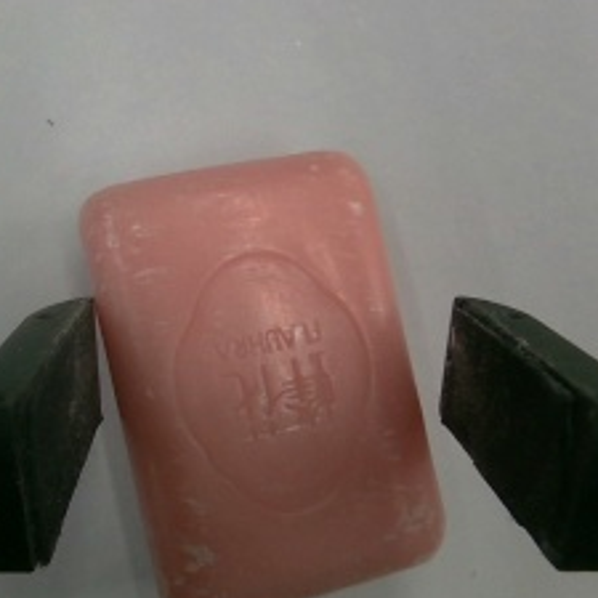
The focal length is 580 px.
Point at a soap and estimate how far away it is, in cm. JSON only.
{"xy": [251, 320], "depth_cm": 9.3}
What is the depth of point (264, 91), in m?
0.126
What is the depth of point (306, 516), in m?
0.094
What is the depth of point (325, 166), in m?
0.097
